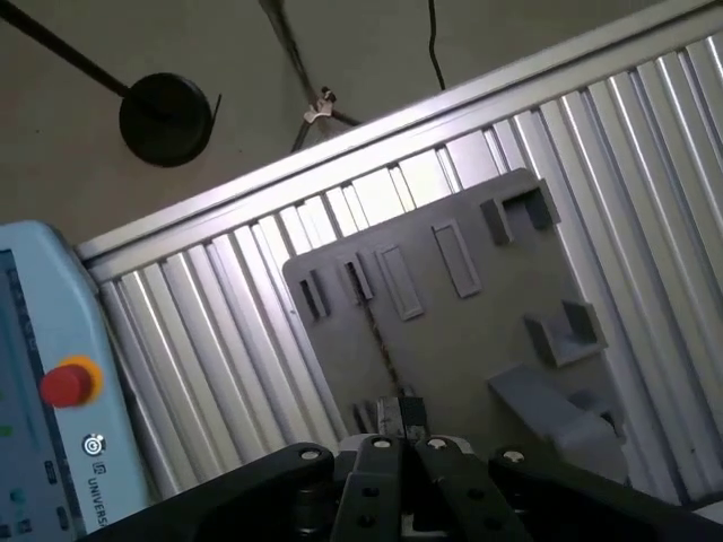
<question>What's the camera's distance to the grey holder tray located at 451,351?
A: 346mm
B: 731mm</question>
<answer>A</answer>
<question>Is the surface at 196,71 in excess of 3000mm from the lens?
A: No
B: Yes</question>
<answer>A</answer>
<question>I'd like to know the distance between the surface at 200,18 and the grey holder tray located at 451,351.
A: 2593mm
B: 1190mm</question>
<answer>B</answer>
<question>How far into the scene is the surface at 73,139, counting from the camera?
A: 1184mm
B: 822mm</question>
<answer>A</answer>
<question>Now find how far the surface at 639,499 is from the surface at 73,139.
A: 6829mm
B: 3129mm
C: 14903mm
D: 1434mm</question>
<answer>D</answer>
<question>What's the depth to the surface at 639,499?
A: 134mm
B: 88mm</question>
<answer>B</answer>
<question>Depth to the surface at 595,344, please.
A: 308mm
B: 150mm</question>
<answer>A</answer>
